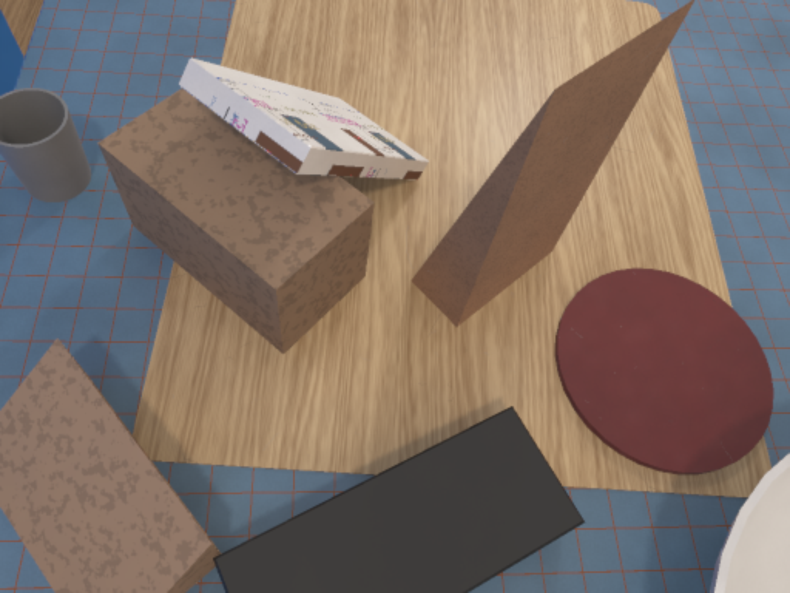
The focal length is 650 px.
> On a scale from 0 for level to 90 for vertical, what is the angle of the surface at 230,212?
0 deg.
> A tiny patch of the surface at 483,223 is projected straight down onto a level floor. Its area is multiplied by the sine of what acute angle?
0 deg.
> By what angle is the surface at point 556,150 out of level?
90 deg.
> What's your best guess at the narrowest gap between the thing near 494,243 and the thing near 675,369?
0.9 inches.
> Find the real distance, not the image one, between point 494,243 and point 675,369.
4.5 inches.
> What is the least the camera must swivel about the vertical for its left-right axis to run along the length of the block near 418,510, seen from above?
28 deg.
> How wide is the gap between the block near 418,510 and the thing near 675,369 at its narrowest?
1.3 inches.
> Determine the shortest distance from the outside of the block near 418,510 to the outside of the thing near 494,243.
1.9 inches.
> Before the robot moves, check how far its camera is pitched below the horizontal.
60 deg.
